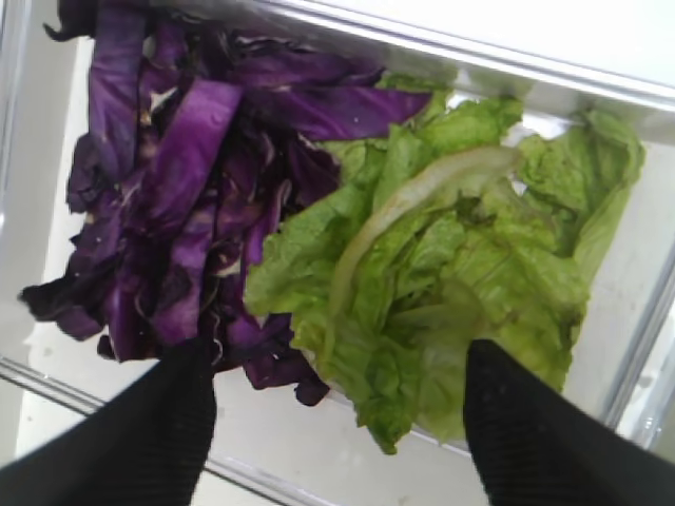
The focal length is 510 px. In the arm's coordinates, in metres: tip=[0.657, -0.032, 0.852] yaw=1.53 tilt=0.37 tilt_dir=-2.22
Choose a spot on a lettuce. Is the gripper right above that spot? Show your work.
Lettuce: pixel (452, 285)
Where the gripper would land: (378, 323)
Gap right in the image ≈ 0.021 m
Gap up in the image ≈ 0.011 m
Image right, in the arm's axes = (cos(yaw), sin(yaw)) = (cos(1.53), sin(1.53)) = (0.041, 0.999)
Image up, in the arm's axes = (-sin(yaw), cos(yaw)) = (-0.999, 0.041)
Move = gap right × image right + gap up × image up = 0.021 × (0.041, 0.999) + 0.011 × (-0.999, 0.041) = (-0.010, 0.021) m
Target = tip + move = (0.657, -0.032) + (-0.010, 0.021) = (0.647, -0.011) m
Length of the move = √((-0.010)² + 0.021²) = 0.023 m
Lined up (within 0.02 m)? 0.023 ≥ 0.02, so no
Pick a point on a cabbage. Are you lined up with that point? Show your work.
Cabbage: pixel (179, 179)
Where the gripper would land: (378, 323)
Gap right in the image ≈ -0.070 m
Gap up in the image ≈ 0.042 m
Image right, in the arm's axes = (cos(yaw), sin(yaw)) = (cos(1.53), sin(1.53)) = (0.041, 0.999)
Image up, in the arm's axes = (-sin(yaw), cos(yaw)) = (-0.999, 0.041)
Move = gap right × image right + gap up × image up = -0.070 × (0.041, 0.999) + 0.042 × (-0.999, 0.041) = (-0.045, -0.068) m
Target = tip + move = (0.657, -0.032) + (-0.045, -0.068) = (0.612, -0.100) m
Length of the move = √((-0.045)² + (-0.068)²) = 0.082 m
Lined up (within 0.02 m)? 0.082 ≥ 0.02, so no
